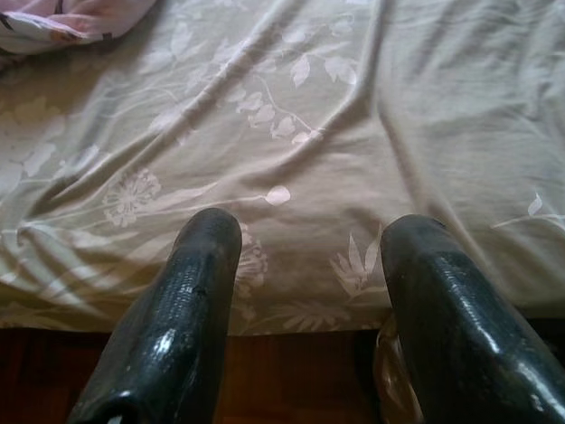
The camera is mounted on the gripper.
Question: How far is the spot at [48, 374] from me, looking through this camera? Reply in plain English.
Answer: Roughly 80.1 centimeters.

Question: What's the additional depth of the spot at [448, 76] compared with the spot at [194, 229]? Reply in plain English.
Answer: Just about 26.0 centimeters.

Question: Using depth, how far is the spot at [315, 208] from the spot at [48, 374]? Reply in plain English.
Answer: It comes to 81.0 centimeters.

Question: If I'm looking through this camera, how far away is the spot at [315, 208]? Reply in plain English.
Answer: Its depth is about 32.6 centimeters.

